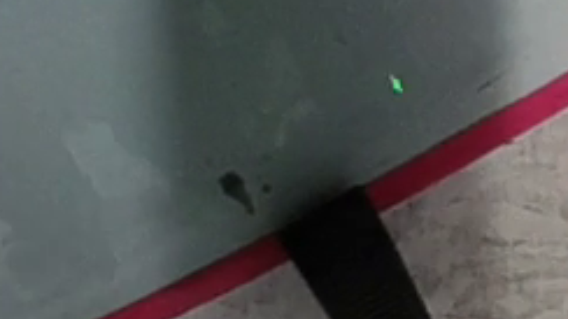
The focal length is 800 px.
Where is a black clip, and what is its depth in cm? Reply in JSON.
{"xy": [357, 282], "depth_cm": 13.0}
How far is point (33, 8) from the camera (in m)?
0.11
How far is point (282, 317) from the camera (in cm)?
13.6
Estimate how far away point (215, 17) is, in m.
0.12
